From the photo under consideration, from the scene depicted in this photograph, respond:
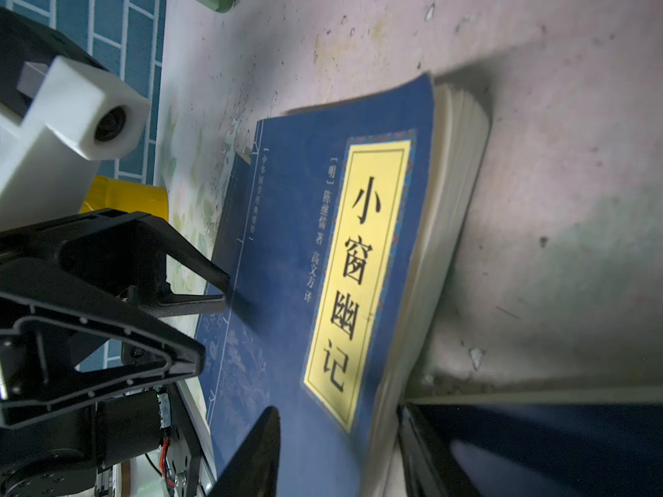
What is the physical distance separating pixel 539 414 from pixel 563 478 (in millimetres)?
13

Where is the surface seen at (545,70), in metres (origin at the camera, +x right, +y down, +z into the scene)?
(0.059, -0.046, 0.078)

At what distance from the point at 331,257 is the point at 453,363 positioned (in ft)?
0.18

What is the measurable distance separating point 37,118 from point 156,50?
0.53 meters

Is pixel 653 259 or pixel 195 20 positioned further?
pixel 195 20

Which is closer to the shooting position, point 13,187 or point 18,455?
point 13,187

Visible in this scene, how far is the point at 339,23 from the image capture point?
14.4cm

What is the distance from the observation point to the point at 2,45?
3.85 inches

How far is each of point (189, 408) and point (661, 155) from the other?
375mm

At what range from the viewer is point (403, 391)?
96mm

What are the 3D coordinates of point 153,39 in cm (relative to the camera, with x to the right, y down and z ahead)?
(-31.0, -33.8, 50.6)

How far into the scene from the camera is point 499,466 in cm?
7.2

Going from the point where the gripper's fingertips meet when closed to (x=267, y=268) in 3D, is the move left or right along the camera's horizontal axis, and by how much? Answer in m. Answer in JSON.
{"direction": "left", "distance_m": 0.034}

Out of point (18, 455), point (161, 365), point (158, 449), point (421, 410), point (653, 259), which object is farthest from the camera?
point (158, 449)

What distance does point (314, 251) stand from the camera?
117mm

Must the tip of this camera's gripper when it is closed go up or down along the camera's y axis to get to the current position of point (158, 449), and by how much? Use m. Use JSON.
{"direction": "down", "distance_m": 0.162}

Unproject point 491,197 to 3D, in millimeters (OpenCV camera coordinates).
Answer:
(50, -15, 87)

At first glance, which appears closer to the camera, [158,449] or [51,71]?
[51,71]

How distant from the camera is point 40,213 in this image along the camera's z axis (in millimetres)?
132

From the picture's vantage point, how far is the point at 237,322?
6.62 inches

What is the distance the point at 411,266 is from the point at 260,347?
0.10 metres

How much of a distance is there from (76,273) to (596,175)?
0.625 ft

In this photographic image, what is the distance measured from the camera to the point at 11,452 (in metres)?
0.22

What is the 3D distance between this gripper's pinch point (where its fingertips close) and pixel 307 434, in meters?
0.03

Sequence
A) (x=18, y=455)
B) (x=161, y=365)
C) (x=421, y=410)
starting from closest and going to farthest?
(x=421, y=410) < (x=161, y=365) < (x=18, y=455)

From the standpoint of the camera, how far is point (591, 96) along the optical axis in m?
0.07

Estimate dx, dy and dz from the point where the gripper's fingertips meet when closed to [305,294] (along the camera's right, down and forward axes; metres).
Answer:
(-0.012, -0.036, 0.027)
